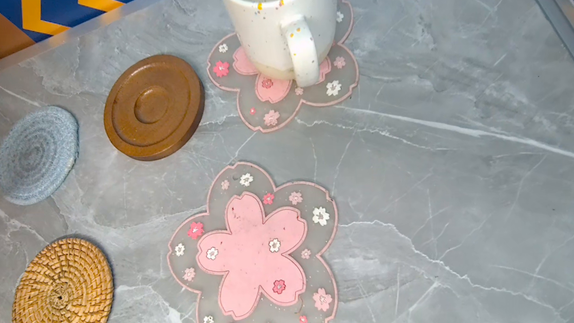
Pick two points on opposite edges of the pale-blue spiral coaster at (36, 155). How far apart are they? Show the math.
Actual span: about 11.1 cm
Opposite edges: (5, 198), (69, 112)
Apparent span = sqrt((69 - 5)^2 + (198 - 112)^2) = 107 px
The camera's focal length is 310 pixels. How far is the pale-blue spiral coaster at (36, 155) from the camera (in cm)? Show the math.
Distance from the camera = focal length * actual span / apparent span = 310 * 11.1 / 107 = 32.2 cm
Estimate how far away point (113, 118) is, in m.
0.327
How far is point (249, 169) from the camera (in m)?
0.290
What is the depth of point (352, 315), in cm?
24.2
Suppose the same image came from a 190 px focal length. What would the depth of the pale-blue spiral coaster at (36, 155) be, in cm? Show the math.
Distance from the camera = focal length * actual span / apparent span = 190 * 11.1 / 107 = 19.7 cm
